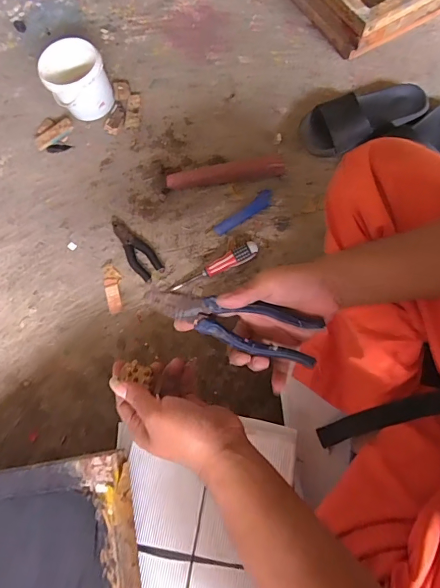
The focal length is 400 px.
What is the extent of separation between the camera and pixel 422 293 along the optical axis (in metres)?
0.413

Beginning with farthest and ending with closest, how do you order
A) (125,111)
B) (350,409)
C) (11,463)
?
(125,111) > (11,463) > (350,409)

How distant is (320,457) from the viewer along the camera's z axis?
61.3cm

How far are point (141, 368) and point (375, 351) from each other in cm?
30.0

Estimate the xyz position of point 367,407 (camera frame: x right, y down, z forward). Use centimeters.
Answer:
(19.7, 14.4, 56.1)

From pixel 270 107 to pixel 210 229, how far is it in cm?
30.1

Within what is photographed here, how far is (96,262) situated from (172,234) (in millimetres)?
154

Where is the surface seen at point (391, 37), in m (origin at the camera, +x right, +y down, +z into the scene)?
(0.373, -0.557, 0.765)

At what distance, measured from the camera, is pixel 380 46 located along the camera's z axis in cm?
77.4

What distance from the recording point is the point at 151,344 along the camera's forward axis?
0.728 metres

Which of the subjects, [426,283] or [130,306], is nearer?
[426,283]

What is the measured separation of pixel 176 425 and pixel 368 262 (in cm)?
24.6

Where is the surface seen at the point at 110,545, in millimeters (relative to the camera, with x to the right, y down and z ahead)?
(-123, 275, 513)

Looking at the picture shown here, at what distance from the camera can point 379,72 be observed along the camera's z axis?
30.03 inches

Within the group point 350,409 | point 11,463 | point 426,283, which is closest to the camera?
point 426,283

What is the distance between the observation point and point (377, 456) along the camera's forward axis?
1.617 ft

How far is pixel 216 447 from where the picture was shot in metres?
0.386

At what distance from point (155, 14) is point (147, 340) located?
29.40 inches

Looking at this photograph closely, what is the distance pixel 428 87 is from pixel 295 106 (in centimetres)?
27.7

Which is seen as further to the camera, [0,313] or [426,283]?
[0,313]

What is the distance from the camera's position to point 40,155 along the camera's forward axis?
2.629 feet

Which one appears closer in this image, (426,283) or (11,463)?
(426,283)

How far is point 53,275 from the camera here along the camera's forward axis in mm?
763
